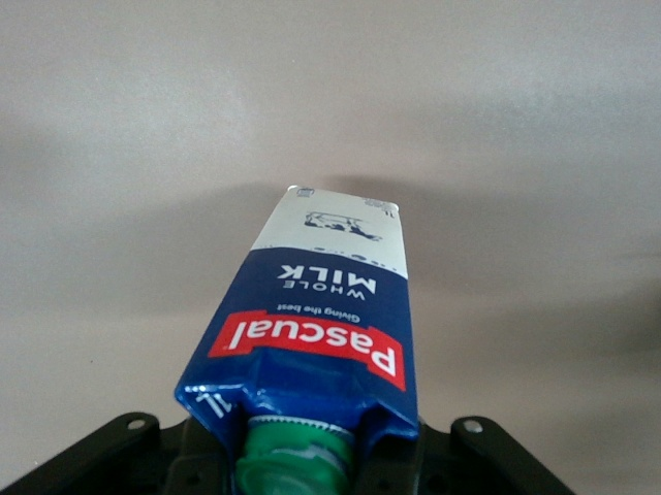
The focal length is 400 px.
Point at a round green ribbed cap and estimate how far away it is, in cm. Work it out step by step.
Location: (296, 456)
Edges: (244, 455), (352, 455)
Size in pixels = 352 − 244 = 108 px
Actual size ≈ 2.7 cm
Depth = focal length × actual size / size in pixels = 400 × 2.7 / 108 = 10.0 cm
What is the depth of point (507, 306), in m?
0.383
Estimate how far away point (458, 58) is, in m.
0.314
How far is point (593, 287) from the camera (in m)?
0.377
